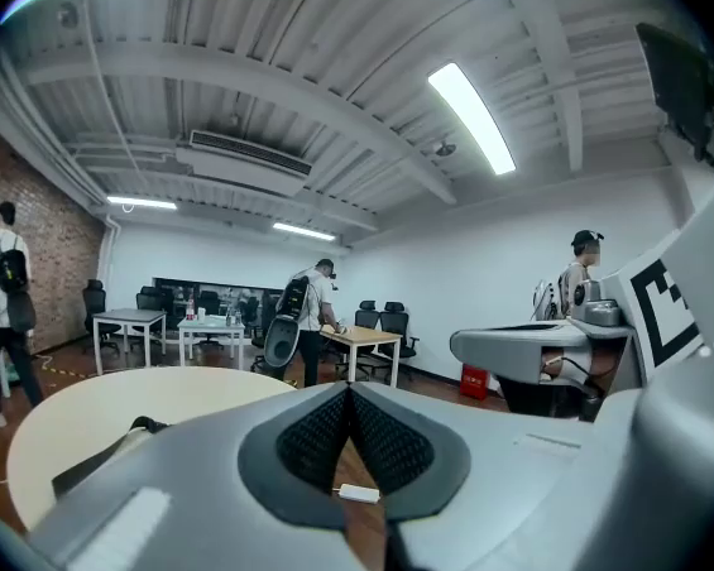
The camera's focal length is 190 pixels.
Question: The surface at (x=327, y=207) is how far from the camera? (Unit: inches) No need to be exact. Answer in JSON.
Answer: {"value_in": 128}

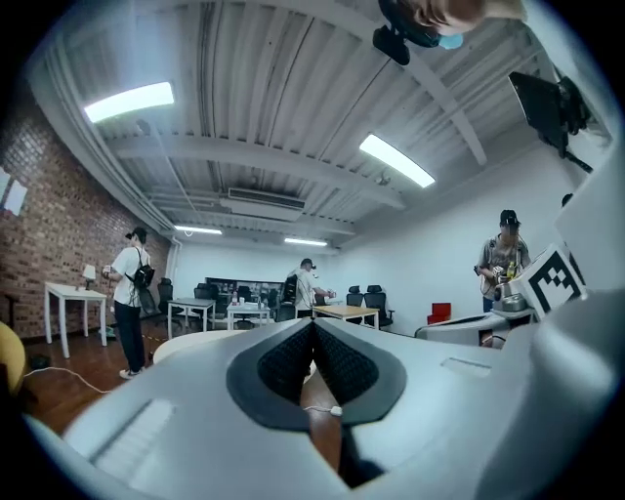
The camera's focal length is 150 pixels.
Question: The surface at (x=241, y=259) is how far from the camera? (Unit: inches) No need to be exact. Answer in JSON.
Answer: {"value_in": 174}

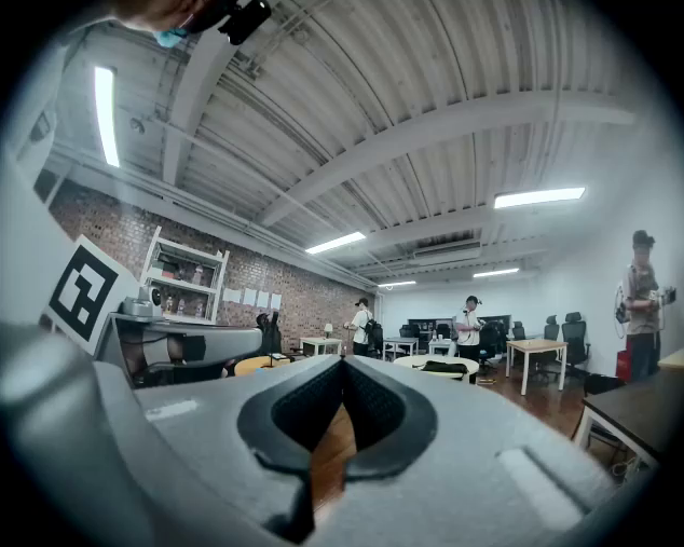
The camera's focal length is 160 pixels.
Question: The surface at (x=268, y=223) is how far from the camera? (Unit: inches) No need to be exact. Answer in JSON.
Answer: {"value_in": 103}

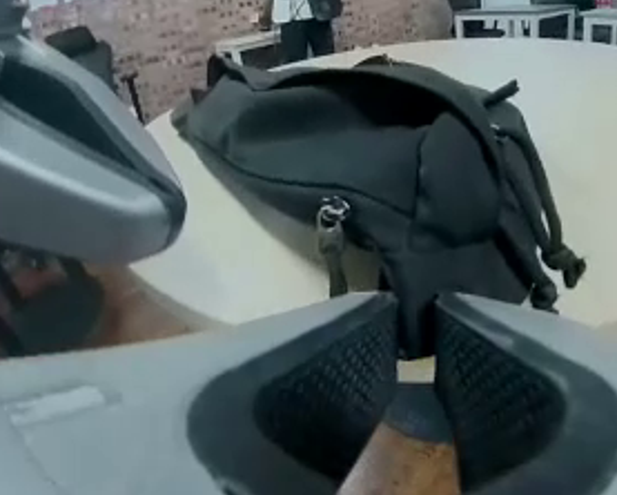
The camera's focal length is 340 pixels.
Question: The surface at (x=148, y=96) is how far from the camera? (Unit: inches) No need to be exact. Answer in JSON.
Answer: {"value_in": 106}

